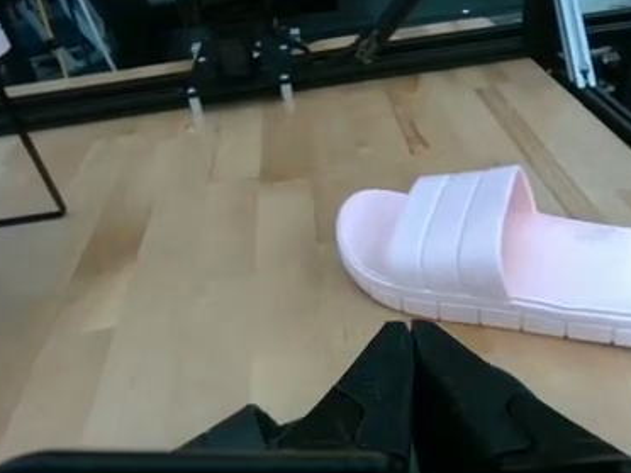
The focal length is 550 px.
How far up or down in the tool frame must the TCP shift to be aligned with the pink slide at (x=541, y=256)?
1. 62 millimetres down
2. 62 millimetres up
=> 1
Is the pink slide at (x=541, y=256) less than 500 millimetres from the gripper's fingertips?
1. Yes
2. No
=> 1
